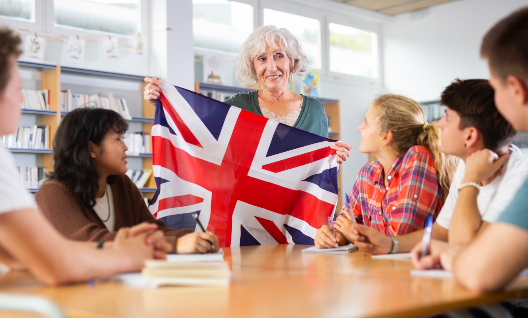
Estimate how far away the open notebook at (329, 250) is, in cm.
201.0
